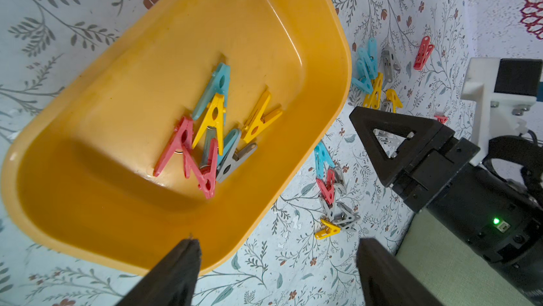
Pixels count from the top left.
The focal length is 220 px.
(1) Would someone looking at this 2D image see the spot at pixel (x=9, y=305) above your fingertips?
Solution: no
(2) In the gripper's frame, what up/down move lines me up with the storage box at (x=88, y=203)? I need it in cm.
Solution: 2.6 cm down
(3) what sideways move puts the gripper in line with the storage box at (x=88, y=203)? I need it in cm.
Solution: 13.7 cm left
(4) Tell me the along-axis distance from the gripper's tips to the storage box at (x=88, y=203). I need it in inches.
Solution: 2.0 in
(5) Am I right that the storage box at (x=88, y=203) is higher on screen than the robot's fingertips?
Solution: yes
